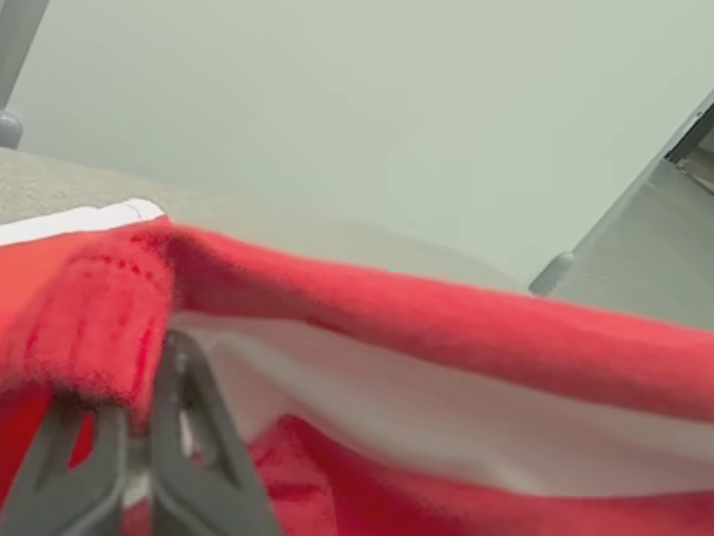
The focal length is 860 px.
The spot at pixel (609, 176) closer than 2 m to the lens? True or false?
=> true
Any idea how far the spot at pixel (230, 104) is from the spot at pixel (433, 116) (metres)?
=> It comes to 0.266 m.
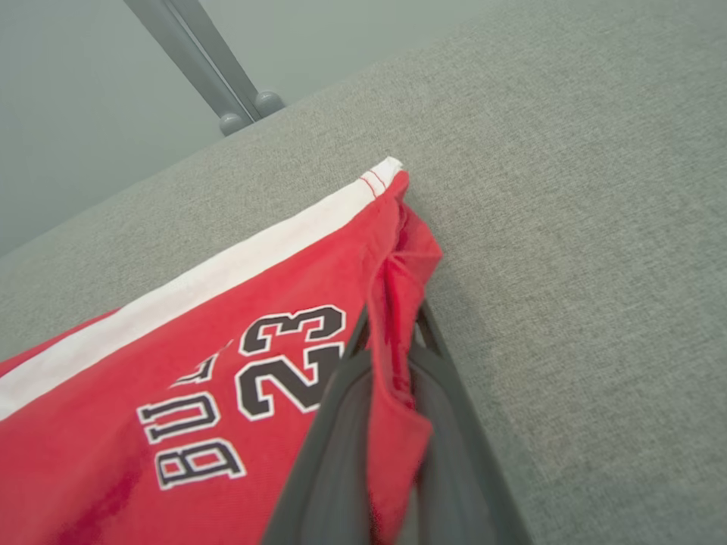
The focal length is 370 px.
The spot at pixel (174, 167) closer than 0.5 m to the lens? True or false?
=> true
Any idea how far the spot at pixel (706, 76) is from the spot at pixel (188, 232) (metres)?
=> It comes to 0.280 m.
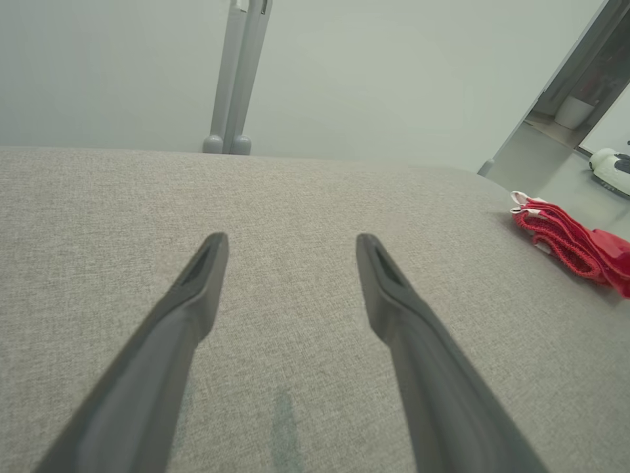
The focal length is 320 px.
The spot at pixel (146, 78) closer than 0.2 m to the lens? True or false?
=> false
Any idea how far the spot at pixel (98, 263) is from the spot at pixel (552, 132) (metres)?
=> It comes to 4.663 m.
